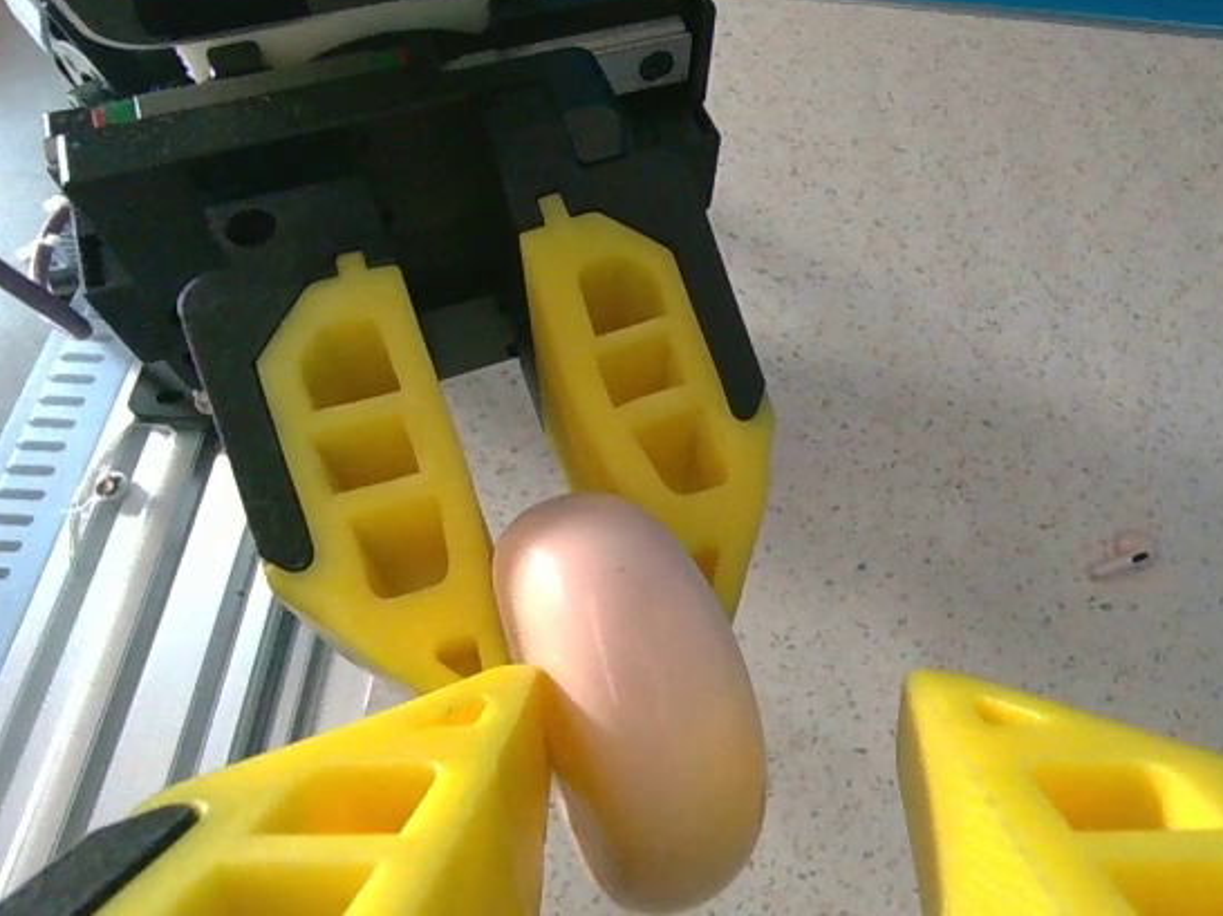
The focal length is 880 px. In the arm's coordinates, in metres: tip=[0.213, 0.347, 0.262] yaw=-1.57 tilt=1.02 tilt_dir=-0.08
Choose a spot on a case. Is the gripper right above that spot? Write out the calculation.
Case: pixel (637, 717)
Spot straight below the gripper: (730, 713)
Error right in the picture ≈ -0.010 m
Error up in the picture ≈ -0.002 m
Picture right, in the arm's axes = (cos(yaw), sin(yaw)) = (cos(-1.57), sin(-1.57)) = (0.001, -1.000)
Picture up, in the arm's axes = (-sin(yaw), cos(yaw)) = (1.000, 0.001)
Move = error right * picture right + error up * picture up = -0.010 * (0.001, -1.000) + (-0.002) * (1.000, 0.001) = (-0.002, 0.010) m
Target = tip + move = (0.213, 0.347) + (-0.002, 0.010) = (0.211, 0.357) m
Length of the move = sqrt((-0.002)^2 + 0.010^2) = 0.010 m
Lined up (within 0.02 m)? 0.010 < 0.02, so yes
